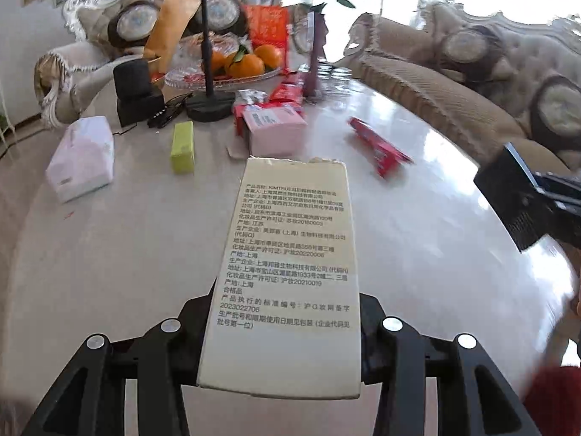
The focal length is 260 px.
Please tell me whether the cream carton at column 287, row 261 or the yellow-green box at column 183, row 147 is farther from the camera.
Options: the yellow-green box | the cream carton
the yellow-green box
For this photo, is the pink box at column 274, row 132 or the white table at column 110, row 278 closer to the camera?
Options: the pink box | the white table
the white table
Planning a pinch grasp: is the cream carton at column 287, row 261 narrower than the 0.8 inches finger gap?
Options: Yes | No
No
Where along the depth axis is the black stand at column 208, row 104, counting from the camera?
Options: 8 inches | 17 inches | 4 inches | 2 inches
17 inches
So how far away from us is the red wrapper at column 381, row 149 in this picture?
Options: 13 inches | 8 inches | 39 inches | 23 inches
13 inches
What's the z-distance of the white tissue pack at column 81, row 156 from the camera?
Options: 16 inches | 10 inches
10 inches
